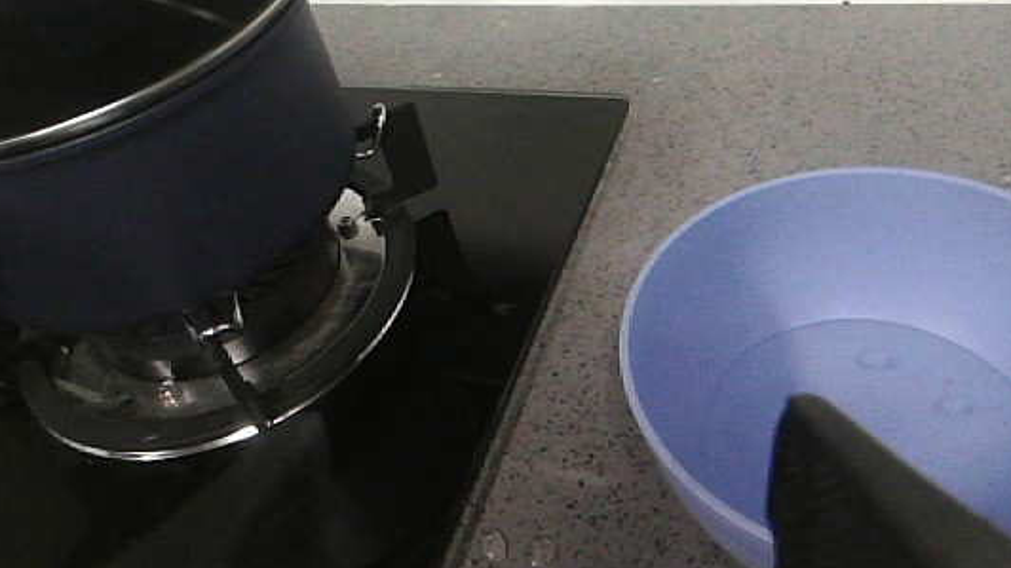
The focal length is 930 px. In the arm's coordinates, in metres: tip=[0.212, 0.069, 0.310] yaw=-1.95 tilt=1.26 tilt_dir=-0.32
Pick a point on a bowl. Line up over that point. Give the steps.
Bowl: pixel (937, 304)
Going straight down, the gripper lands: below the image
Offset right in the image ≈ 0.108 m
Offset up in the image ≈ 0.160 m
Image right, in the arm's axes = (cos(yaw), sin(yaw)) = (cos(-1.95), sin(-1.95)) = (-0.370, -0.929)
Image up, in the arm's axes = (-sin(yaw), cos(yaw)) = (0.929, -0.370)
Move = offset right · image right + offset up · image up = 0.108 · (-0.370, -0.929) + 0.160 · (0.929, -0.370) = (0.109, -0.160) m
New position = tip + move = (0.212, 0.069) + (0.109, -0.160) = (0.321, -0.091) m
Distance to move = √(0.109² + (-0.160)²) = 0.194 m
Already lined up (within 0.02 m)? 0.194 ≥ 0.02, so no
